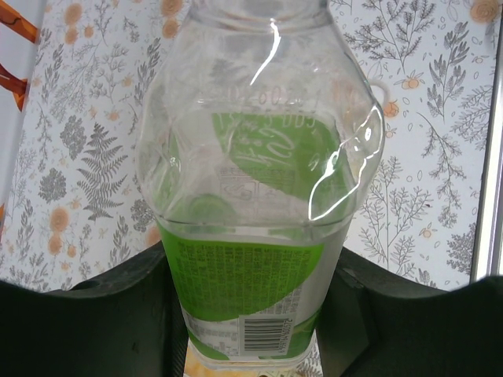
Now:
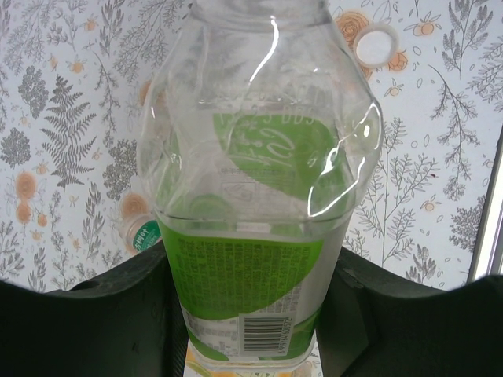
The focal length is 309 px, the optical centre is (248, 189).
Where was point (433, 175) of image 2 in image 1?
[428, 205]
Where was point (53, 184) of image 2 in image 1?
[85, 217]
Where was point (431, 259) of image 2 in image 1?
[432, 282]
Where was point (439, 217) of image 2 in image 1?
[436, 243]
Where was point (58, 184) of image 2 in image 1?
[89, 218]
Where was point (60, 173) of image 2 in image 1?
[91, 207]
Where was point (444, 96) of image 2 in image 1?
[432, 138]
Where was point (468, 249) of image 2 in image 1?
[465, 272]
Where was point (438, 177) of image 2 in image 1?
[432, 207]
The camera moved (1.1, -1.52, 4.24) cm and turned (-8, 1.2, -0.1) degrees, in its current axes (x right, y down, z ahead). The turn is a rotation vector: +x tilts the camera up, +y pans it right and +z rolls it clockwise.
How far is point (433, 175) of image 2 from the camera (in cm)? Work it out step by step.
Match in image 1: (428, 205)
Lens distortion: small
With the camera's turn undone = (428, 205) rotated by (8, -1.2, 0.1) degrees = (420, 162)
Parallax in x = 420 - 433 = -13 px
Pixels from centre = 420 - 248 = 172 px
Depth = (focal length * move right - pixels from centre * move ahead) / parallax = (309 * 1.1 - 172 * 4.24) / (-13) = (339.9 - 729.28) / (-13) = -389.38 / (-13) = 30.0 cm
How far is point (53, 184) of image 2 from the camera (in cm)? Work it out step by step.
Match in image 1: (85, 217)
Lens distortion: small
With the camera's turn undone = (85, 217) rotated by (8, -1.2, 0.1) degrees = (77, 174)
Parallax in x = 77 - 53 = 24 px
Pixels from centre = 77 - 248 = -171 px
Depth = (focal length * move right - pixels from centre * move ahead) / parallax = (309 * 1.1 - (-171) * 4.24) / 24 = (339.9 - (-725.04)) / 24 = 1064.94 / 24 = 44.4 cm
